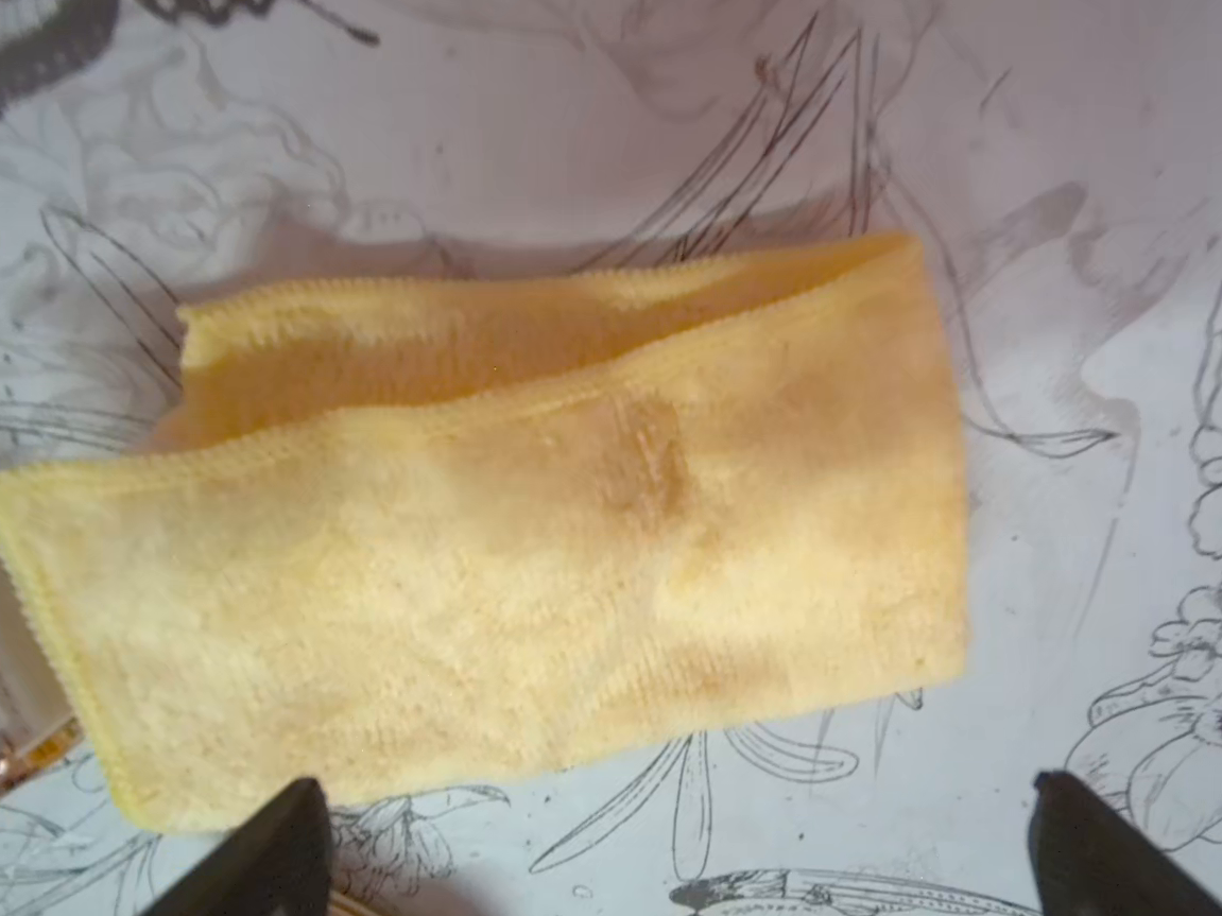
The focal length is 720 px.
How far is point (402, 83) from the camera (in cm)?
12.0
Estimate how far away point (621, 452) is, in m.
0.118
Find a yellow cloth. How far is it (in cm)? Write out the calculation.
Location: (538, 524)
Endpoints: (21, 595), (960, 433)
Size in pixels = √((960 − 21)² + (595 − 433)²) = 953 px
Real size ≈ 15.6 cm
Depth = focal length × real size ÷ size in pixels = 720 × 15.6 ÷ 953 = 11.8 cm
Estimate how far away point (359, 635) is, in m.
0.124
